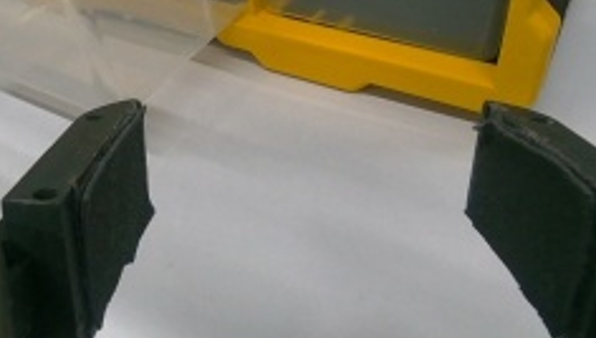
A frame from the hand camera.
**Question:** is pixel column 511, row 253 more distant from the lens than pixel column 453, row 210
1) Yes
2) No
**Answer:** 2

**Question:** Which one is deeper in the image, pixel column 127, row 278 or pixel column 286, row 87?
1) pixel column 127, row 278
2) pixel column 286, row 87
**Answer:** 2

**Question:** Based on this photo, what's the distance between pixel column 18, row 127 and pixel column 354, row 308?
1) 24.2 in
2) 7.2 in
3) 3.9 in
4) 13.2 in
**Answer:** 2

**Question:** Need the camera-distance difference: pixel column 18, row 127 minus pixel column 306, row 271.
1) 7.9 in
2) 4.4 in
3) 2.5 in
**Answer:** 3

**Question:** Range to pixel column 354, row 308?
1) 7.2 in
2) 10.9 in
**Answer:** 1

